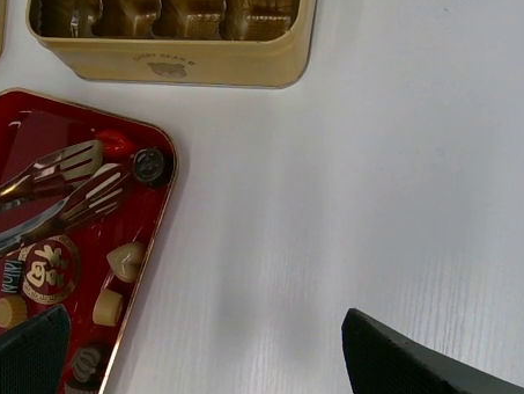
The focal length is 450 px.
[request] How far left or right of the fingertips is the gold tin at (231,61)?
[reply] right: 0.6 inches
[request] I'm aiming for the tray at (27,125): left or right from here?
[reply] left
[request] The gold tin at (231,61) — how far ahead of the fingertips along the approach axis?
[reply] 7.7 inches
